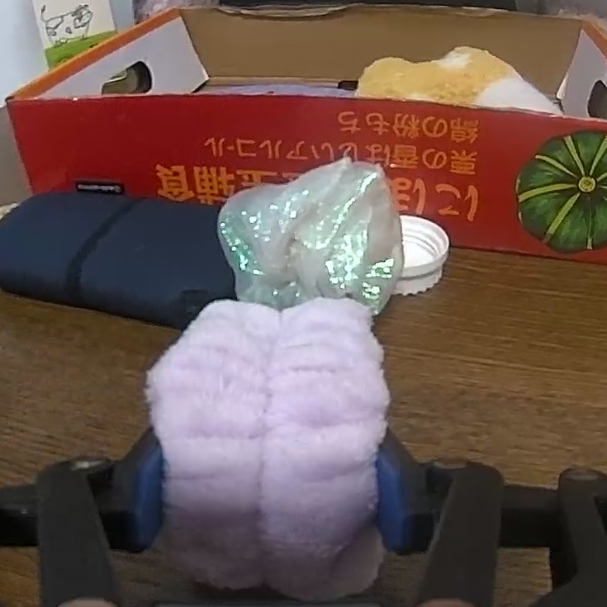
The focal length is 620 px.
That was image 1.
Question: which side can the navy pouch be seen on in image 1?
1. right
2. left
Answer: 2. left

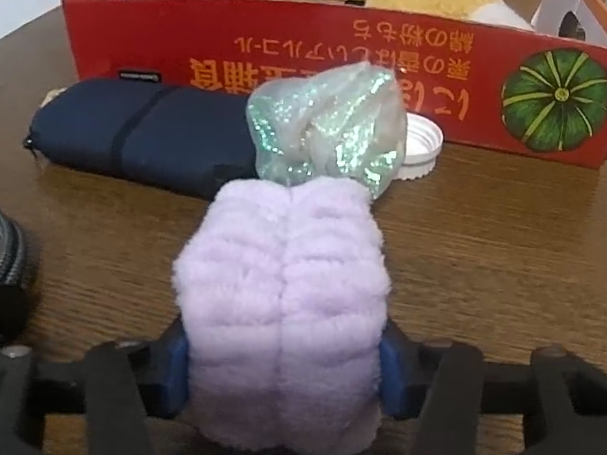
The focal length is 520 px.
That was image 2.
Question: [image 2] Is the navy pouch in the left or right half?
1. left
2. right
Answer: 1. left

